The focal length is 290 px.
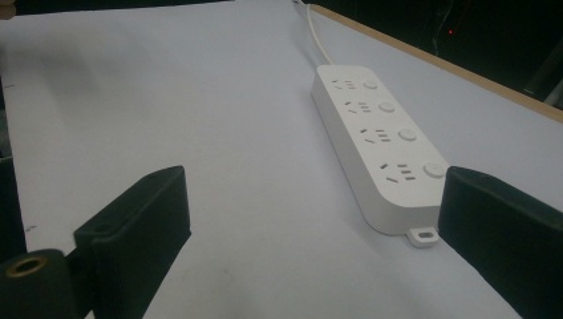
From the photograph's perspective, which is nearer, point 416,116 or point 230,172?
point 230,172

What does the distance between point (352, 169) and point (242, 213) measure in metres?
0.091

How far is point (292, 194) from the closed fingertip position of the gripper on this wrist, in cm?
10.8

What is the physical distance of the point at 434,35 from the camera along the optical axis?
5.688ft

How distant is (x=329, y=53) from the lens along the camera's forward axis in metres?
0.429

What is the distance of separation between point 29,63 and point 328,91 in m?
0.325

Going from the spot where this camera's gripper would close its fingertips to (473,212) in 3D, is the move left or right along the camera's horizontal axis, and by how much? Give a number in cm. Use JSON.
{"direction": "right", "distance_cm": 4.6}

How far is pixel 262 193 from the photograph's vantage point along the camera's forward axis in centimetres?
21.6

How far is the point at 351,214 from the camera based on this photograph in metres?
0.211

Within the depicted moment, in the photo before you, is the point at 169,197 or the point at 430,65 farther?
the point at 430,65

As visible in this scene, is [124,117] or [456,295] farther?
[124,117]

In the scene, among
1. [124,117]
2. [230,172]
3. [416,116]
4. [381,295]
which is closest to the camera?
[381,295]

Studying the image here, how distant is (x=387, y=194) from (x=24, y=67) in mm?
383

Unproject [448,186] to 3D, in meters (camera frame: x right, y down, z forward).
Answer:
(0.053, 0.009, 0.091)

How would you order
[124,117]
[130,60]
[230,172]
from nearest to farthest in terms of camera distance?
[230,172] < [124,117] < [130,60]

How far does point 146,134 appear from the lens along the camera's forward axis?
250 mm

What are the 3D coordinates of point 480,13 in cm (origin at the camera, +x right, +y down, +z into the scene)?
(107.0, -78.1, 154.0)

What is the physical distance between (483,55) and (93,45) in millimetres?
1859

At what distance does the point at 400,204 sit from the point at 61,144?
25.8 centimetres

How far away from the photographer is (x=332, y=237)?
19.4 cm

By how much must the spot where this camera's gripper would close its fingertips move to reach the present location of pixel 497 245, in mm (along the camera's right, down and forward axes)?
(48, 16, -37)

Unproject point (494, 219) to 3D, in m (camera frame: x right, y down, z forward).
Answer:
(0.056, 0.016, 0.075)

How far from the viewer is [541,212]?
2.65 inches

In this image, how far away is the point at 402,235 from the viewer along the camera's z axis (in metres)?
0.200

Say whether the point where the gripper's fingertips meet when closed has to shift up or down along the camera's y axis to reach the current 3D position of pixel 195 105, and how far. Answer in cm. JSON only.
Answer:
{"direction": "up", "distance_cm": 6.1}

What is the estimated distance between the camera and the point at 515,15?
55.55 inches

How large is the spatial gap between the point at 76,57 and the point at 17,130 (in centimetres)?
14.2
